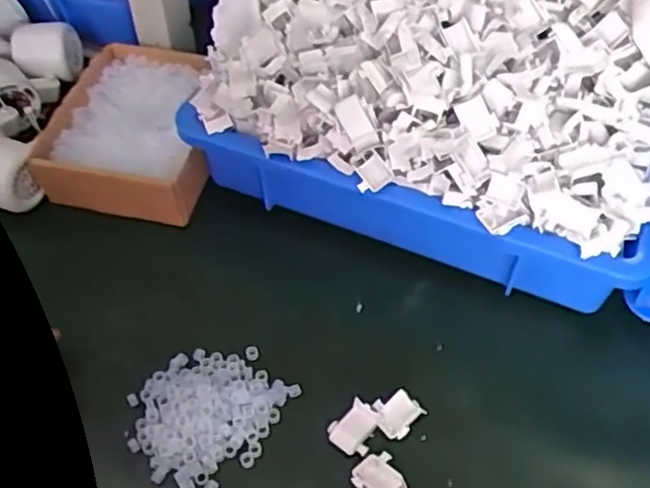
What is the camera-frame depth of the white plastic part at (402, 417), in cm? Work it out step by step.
Edge pixels: (383, 432), (416, 400)
True size across the line of sight ≈ 3.2 cm
Size in the image = √((416 − 383)² + (432 − 400)²) = 46 px
Focal length ≈ 670 px
Depth = focal length × true size / size in the image = 670 × 3.2 / 46 = 46.6 cm
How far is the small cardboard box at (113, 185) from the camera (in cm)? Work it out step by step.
Edge pixels: (117, 43), (117, 216)
True size across the line of sight ≈ 15.8 cm
Size in the image = 216 − 43 = 173 px
Depth = focal length × true size / size in the image = 670 × 15.8 / 173 = 61.2 cm
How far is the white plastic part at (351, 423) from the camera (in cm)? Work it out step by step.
Edge pixels: (374, 410), (338, 448)
True size across the line of sight ≈ 3.5 cm
Size in the image = √((374 − 338)² + (448 − 410)²) = 52 px
Depth = focal length × true size / size in the image = 670 × 3.5 / 52 = 45.1 cm
